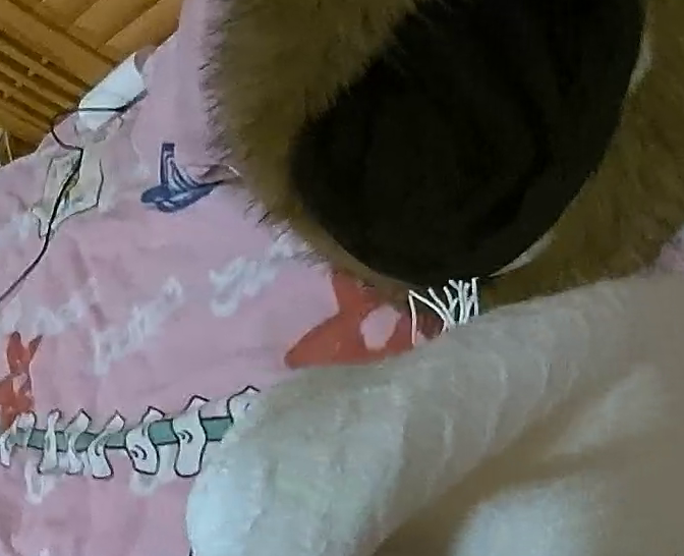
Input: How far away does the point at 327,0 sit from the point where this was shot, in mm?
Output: The depth is 320 mm.
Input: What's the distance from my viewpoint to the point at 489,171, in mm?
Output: The point at 489,171 sits about 361 mm away.
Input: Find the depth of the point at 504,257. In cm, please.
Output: It's 36.2 cm away.
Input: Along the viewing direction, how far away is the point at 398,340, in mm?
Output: It's 426 mm away.
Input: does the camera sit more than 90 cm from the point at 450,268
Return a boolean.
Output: False
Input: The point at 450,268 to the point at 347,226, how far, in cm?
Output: It comes to 7.8 cm.
